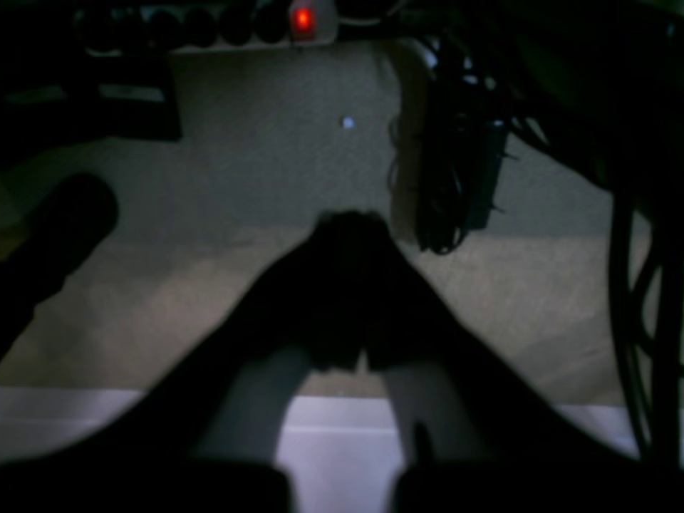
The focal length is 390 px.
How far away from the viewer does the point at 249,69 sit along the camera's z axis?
62.2 centimetres

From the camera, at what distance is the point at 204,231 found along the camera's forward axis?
0.830 m

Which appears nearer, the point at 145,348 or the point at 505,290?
the point at 505,290

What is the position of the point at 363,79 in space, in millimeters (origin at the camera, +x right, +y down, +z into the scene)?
(35, -283, 620)

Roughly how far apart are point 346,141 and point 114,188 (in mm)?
480

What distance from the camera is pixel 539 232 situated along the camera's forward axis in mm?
777

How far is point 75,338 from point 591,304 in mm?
1301

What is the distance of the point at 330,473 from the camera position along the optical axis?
979 mm

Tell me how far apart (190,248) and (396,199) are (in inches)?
18.23

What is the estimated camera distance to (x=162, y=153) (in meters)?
0.728

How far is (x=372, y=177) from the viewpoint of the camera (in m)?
0.724

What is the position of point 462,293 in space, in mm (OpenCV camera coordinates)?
(274, 85, 882)

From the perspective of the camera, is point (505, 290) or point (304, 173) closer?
point (304, 173)

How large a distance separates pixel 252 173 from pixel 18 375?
1.039 m

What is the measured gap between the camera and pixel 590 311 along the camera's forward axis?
0.891 metres

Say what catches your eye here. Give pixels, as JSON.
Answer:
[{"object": "red light", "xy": [303, 19]}]

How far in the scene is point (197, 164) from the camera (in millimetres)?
738

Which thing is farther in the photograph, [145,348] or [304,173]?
[145,348]
